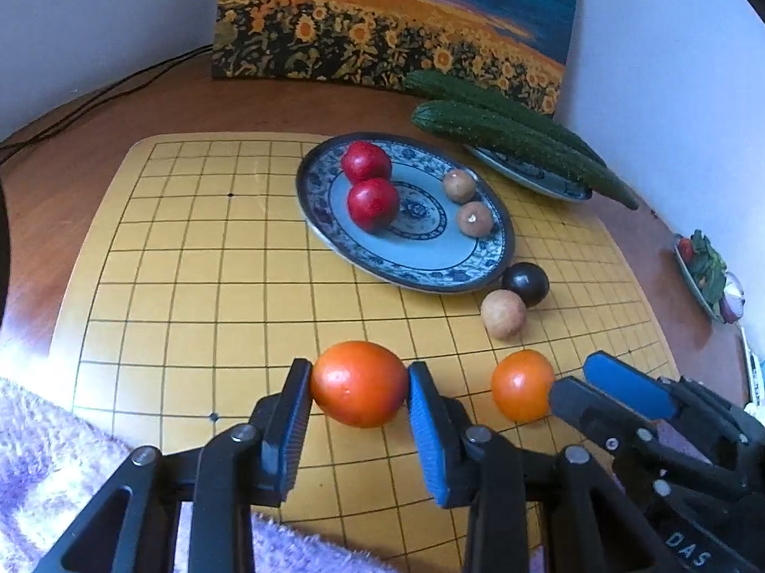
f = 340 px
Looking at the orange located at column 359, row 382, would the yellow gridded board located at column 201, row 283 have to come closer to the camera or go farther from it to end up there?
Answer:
Closer
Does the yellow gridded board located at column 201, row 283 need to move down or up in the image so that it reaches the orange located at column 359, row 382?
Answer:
Down
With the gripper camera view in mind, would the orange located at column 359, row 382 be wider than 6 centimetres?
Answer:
No
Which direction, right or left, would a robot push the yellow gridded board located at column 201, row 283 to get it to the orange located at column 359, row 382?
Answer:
Right
